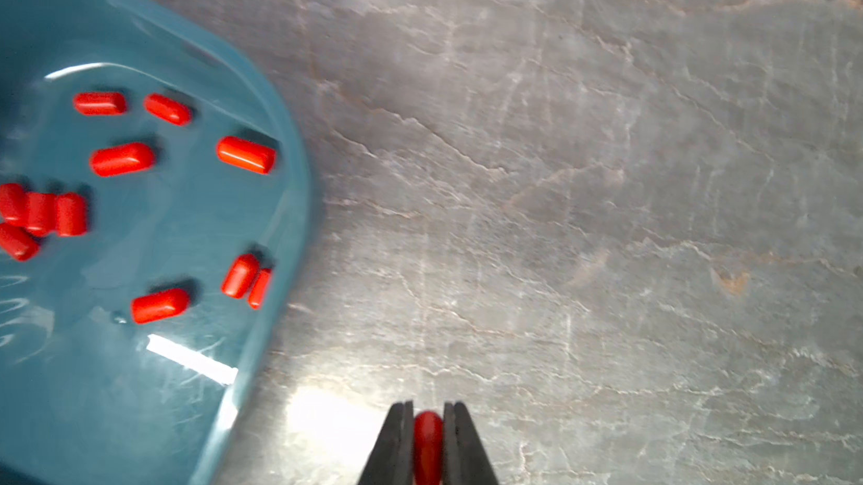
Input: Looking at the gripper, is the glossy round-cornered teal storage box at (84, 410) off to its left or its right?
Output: left
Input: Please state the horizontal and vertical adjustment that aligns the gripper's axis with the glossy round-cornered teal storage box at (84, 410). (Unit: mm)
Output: left 163 mm, then down 60 mm
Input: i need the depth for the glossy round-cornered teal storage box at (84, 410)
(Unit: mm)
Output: 168 mm
